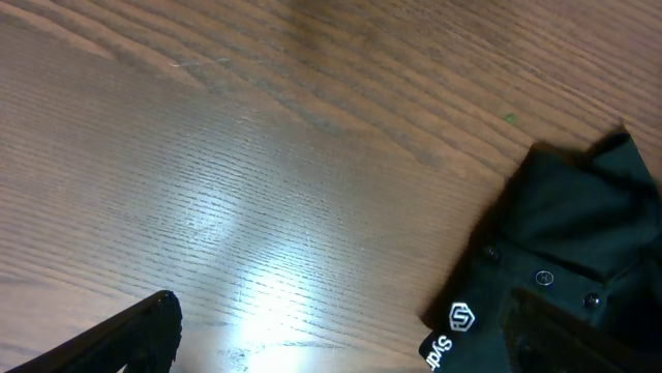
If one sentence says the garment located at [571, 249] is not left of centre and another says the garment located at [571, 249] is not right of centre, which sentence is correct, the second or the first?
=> the first
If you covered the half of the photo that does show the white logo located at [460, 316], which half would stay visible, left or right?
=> left
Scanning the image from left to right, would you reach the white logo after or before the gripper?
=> after
